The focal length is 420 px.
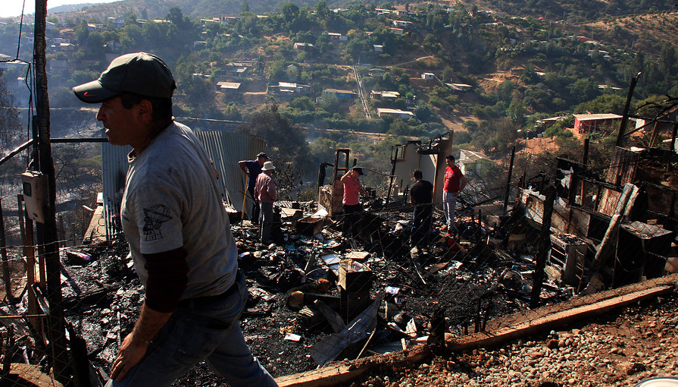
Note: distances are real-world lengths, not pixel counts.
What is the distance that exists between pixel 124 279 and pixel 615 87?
233ft

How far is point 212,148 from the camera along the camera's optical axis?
11617 mm

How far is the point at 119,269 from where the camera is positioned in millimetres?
5945

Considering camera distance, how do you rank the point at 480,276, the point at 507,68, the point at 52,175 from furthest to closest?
the point at 507,68, the point at 480,276, the point at 52,175

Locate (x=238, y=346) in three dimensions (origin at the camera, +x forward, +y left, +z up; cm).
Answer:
(187, 45, -68)

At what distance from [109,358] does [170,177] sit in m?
3.55

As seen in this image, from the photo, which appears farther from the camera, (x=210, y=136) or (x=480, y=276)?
(x=210, y=136)

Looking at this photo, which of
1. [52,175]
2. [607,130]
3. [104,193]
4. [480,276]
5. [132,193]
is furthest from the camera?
[607,130]

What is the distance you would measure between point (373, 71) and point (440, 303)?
2795 inches

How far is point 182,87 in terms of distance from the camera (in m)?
67.6

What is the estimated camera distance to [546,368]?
2.88 m

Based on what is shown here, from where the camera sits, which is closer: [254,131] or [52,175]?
[52,175]

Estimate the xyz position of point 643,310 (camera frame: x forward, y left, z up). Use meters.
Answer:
(3.61, -2.61, -1.00)

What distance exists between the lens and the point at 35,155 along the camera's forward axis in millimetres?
2756

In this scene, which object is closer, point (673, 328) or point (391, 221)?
point (673, 328)

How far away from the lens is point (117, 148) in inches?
404

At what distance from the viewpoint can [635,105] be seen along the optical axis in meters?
40.6

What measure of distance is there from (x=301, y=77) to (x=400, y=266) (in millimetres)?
69647

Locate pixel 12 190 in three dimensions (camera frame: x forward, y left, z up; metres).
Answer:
(35.72, 27.76, 0.29)

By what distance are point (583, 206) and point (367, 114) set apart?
179 ft

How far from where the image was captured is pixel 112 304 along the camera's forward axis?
5102 millimetres

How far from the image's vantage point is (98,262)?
6559mm

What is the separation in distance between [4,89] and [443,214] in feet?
170
